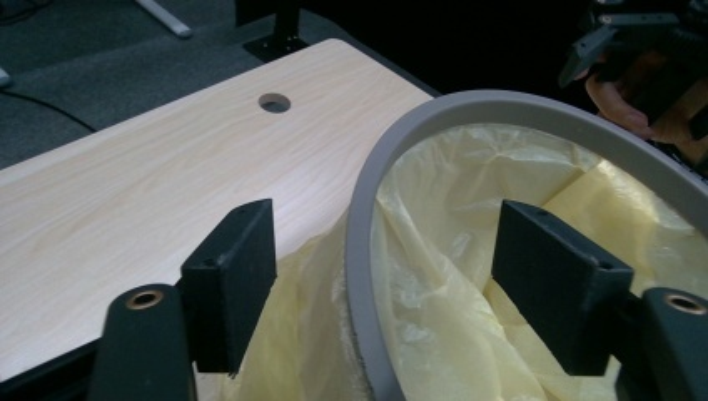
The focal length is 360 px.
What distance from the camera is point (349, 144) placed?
1.786 ft

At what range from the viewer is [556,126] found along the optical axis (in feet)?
0.698

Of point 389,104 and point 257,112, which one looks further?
point 389,104

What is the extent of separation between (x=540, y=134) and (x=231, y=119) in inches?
16.82

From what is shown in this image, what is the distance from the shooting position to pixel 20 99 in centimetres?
131.8

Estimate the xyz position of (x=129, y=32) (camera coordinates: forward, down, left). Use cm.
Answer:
(170.1, -79.6, 106.3)

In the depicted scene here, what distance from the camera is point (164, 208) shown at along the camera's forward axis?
16.12 inches

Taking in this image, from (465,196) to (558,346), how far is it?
14.3 cm

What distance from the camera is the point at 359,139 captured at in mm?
556

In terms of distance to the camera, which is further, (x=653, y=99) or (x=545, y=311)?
(x=653, y=99)

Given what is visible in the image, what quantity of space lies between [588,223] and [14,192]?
528 millimetres

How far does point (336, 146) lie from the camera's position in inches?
21.05

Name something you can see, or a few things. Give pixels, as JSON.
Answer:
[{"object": "bag", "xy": [433, 243]}]

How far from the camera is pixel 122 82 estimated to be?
148.6 centimetres

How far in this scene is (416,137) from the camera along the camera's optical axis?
0.182m

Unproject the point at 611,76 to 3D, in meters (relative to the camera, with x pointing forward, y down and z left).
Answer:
(0.260, -0.090, -0.186)

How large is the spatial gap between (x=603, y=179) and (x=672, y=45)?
0.342 feet

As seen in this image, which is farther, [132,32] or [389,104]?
[132,32]
